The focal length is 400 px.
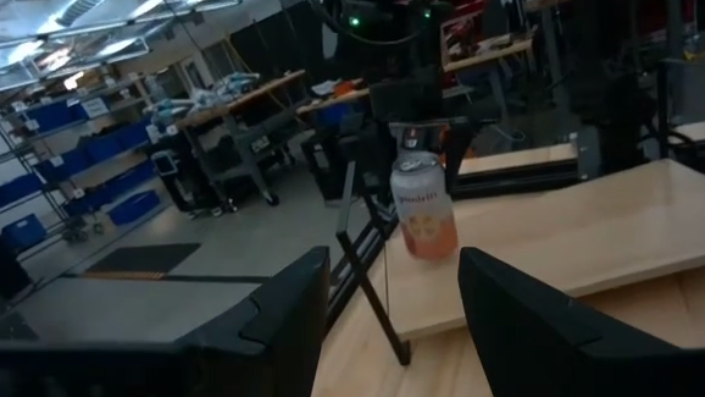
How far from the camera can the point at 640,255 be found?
0.386 m

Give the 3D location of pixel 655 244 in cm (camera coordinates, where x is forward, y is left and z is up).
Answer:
(39.2, -31.0, -4.7)

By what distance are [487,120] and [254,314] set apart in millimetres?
384

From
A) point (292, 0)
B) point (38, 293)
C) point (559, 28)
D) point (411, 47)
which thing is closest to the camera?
point (411, 47)

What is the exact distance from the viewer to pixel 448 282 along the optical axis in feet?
1.505

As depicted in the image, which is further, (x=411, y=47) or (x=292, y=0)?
(x=292, y=0)

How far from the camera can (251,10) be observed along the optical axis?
16.381 ft

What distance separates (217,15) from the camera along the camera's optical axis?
5.032 metres

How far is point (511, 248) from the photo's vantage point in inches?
18.58

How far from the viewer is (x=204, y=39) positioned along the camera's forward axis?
201.44 inches

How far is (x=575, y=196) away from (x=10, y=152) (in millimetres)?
5914

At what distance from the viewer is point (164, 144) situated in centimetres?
399.1

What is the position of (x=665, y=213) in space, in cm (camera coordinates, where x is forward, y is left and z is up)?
(42.9, -35.0, -1.6)

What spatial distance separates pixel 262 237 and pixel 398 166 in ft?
9.684

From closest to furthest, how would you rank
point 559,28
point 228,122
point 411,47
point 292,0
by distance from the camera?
point 411,47
point 559,28
point 228,122
point 292,0

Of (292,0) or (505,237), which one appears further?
(292,0)

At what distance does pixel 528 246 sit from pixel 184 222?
445.4 cm

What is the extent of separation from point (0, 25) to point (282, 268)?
4808 mm

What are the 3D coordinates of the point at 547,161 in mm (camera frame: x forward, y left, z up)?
(699, -350, 66)

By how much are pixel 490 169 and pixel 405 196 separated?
393mm

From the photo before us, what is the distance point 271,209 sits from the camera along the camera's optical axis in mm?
3792

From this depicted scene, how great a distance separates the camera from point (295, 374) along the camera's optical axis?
71 mm

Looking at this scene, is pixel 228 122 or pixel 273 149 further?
pixel 273 149
